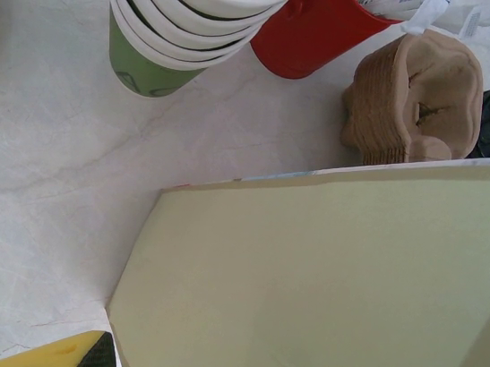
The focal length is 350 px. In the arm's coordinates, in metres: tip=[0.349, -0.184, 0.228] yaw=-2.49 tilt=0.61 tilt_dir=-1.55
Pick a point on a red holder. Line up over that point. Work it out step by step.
Red holder: pixel (305, 40)
Where the gripper would land: (107, 266)
Offset right in the image ≈ 0.147 m
Offset up in the image ≈ 0.180 m
Image right, in the arm's axes = (cos(yaw), sin(yaw)) = (cos(-2.49), sin(-2.49)) = (-0.795, -0.606)
Image up, in the arm's axes = (-sin(yaw), cos(yaw)) = (0.606, -0.795)
Move = offset right × image right + offset up × image up = 0.147 × (-0.795, -0.606) + 0.180 × (0.606, -0.795) = (-0.008, -0.232) m
Target = tip + move = (0.349, -0.184) + (-0.008, -0.232) = (0.341, -0.416) m
Distance to move = √((-0.008)² + (-0.232)²) = 0.232 m
Lined up before moving (within 0.02 m)? 0.232 ≥ 0.02, so no
